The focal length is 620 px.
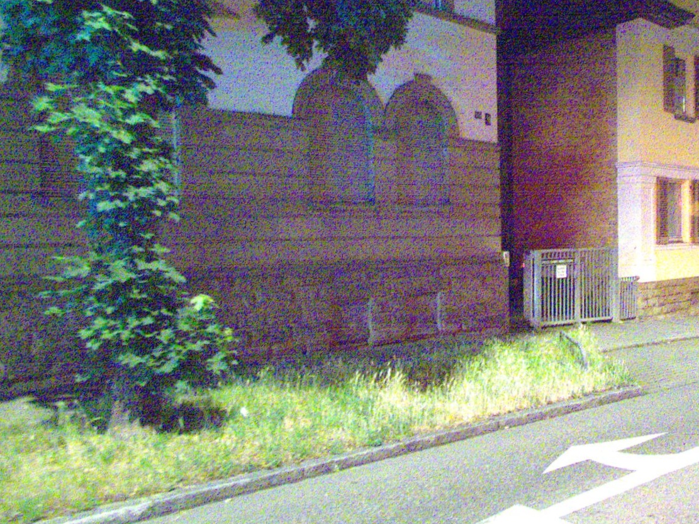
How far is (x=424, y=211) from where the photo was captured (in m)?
9.95

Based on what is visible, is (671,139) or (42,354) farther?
(671,139)

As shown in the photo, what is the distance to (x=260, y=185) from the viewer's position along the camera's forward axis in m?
8.35

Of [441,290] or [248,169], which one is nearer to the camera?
[248,169]

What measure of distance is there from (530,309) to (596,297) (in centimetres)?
177

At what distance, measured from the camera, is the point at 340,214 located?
9.08 meters

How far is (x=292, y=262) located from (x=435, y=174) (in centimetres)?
307

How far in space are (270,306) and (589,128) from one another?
33.0 feet

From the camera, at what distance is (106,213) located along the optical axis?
4607 millimetres

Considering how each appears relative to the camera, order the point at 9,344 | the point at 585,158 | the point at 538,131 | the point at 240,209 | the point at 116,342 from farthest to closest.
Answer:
the point at 538,131, the point at 585,158, the point at 240,209, the point at 9,344, the point at 116,342

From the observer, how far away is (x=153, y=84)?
473 centimetres

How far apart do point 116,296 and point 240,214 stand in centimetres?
355

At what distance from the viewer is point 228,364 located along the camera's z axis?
8.03 m

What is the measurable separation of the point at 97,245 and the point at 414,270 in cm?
579

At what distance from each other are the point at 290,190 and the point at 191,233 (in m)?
1.46

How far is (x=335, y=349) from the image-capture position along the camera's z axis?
906cm

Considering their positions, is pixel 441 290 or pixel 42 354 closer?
pixel 42 354

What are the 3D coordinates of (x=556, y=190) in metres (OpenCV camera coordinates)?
(5.37, -1.79, 15.66)

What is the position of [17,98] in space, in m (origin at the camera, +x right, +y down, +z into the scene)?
(-3.39, -1.62, 6.86)

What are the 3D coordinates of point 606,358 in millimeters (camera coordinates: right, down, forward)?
(3408, 1227, 7952)

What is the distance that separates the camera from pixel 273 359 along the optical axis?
332 inches

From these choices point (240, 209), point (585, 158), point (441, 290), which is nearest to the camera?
point (240, 209)

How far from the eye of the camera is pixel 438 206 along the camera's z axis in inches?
396
